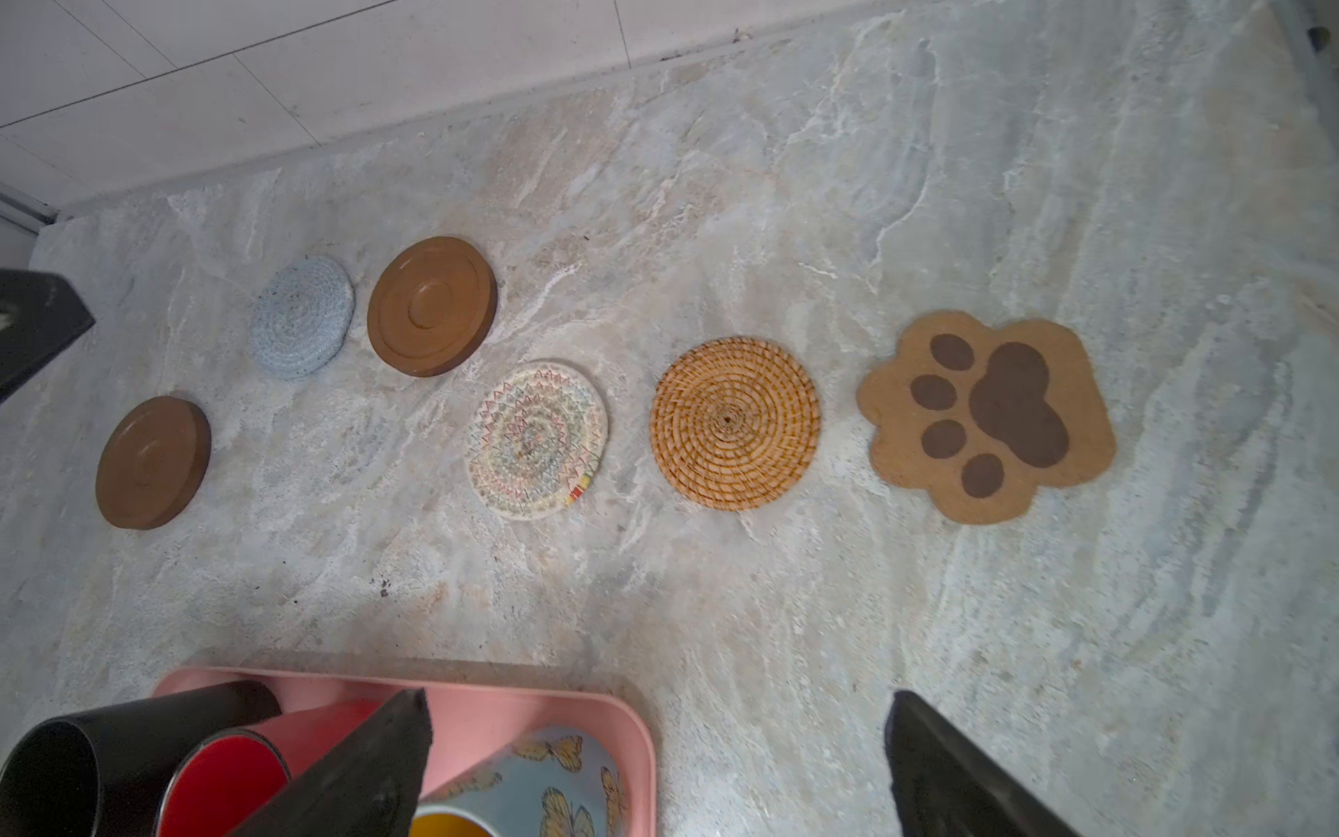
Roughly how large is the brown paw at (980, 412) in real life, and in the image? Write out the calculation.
Real size ≈ 11.6 cm
Endpoints: (945, 311), (1016, 515)
Apparent size = √((1016 − 945)² + (515 − 311)²) = 216 px
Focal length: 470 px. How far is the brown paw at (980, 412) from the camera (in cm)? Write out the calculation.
Distance from the camera = focal length × real size ÷ apparent size = 470 × 11.6 ÷ 216 = 25.2 cm
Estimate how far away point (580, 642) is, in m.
0.30
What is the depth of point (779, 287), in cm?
31.8
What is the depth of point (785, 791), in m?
0.25
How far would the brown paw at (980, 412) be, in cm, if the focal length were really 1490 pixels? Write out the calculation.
Distance from the camera = focal length × real size ÷ apparent size = 1490 × 11.6 ÷ 216 = 80.0 cm
